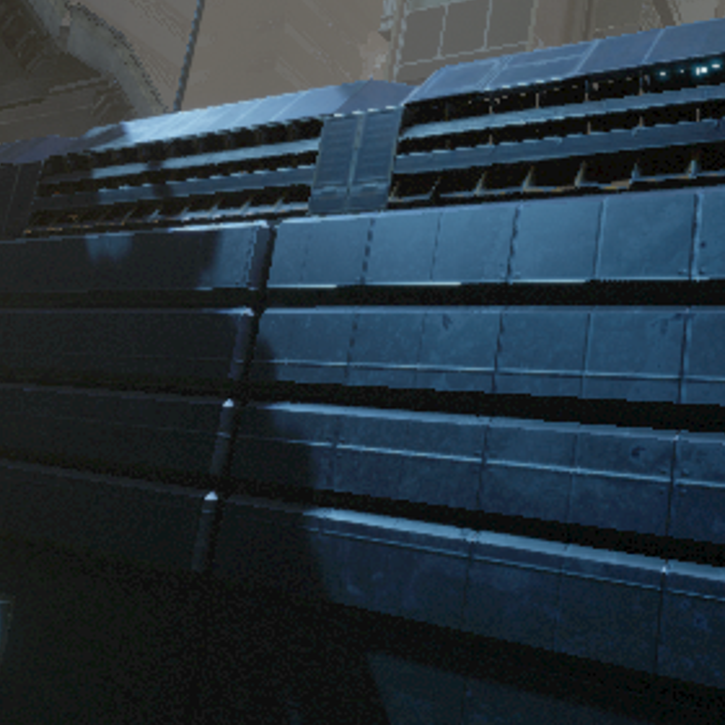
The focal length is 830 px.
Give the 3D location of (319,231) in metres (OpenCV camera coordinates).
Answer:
(-0.39, -1.29, 8.19)

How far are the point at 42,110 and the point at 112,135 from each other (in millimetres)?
10775

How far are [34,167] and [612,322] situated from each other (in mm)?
9097

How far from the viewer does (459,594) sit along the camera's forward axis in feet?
21.2

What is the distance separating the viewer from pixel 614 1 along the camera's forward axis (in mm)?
30289

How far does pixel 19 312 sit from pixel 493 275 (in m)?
6.54

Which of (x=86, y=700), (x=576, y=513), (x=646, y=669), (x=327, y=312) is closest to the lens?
(x=646, y=669)

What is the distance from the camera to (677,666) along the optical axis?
543 cm

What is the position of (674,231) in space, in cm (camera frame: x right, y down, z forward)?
(240, -100, 615)

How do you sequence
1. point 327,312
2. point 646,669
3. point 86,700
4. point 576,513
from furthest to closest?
point 86,700 > point 327,312 > point 576,513 > point 646,669

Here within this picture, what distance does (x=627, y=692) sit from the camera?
18.9ft

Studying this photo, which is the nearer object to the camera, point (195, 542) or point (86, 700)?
point (195, 542)

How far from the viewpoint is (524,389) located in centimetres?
655

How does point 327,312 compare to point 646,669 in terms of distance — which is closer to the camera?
point 646,669

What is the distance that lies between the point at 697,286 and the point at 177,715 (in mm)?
6095

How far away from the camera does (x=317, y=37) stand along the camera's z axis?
193 feet

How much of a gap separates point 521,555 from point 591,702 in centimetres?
114

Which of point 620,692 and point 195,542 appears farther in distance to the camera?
point 195,542

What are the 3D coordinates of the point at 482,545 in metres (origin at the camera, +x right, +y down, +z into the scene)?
(0.96, 1.43, 6.43)

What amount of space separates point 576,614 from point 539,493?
3.02 feet

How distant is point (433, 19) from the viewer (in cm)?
3080

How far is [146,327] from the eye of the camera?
365 inches

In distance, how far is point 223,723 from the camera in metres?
7.69
